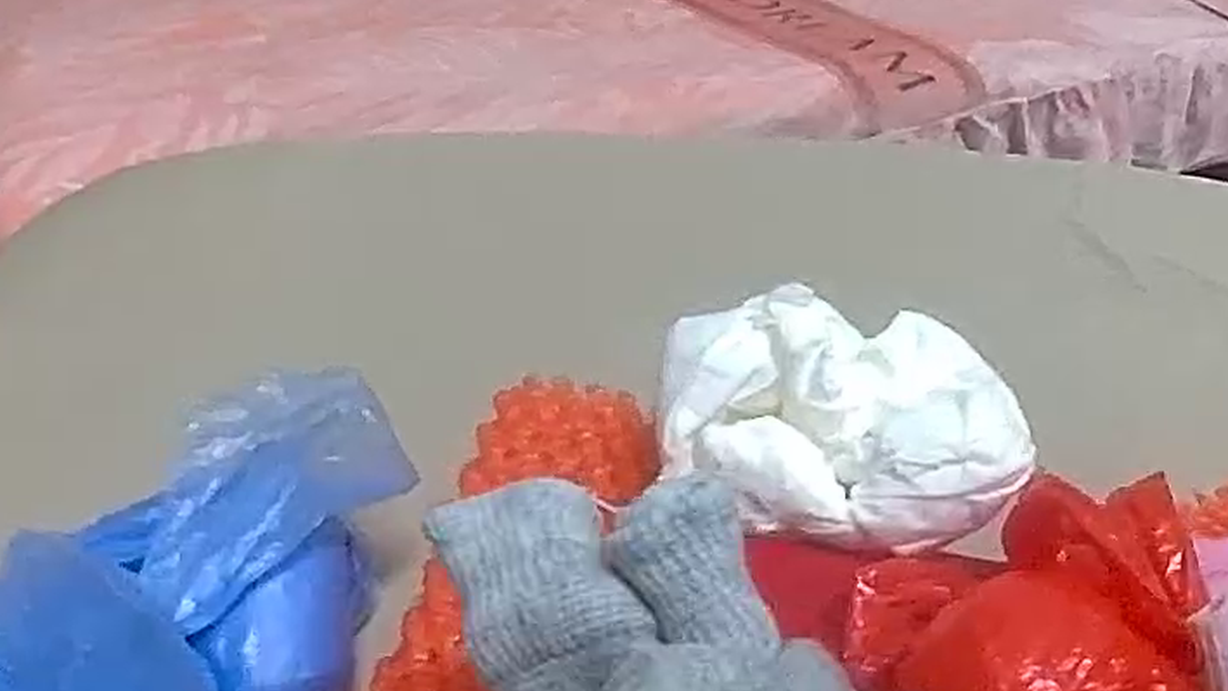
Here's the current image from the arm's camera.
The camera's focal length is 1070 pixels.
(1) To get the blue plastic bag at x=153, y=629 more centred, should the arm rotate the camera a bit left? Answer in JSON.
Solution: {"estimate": "yes"}
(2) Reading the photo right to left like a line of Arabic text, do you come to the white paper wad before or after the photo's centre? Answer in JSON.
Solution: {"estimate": "before"}
